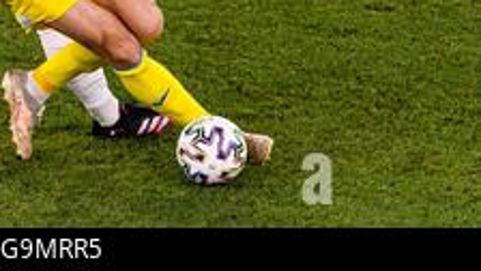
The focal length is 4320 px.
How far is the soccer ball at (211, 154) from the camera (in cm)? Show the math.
Edge pixels: (175, 150), (248, 150)
Real size: about 25.4 cm
Apparent size = 248 - 175 = 73 px
Distance = focal length * real size / apparent size = 4320 * 25.4 / 73 = 1503.1 cm
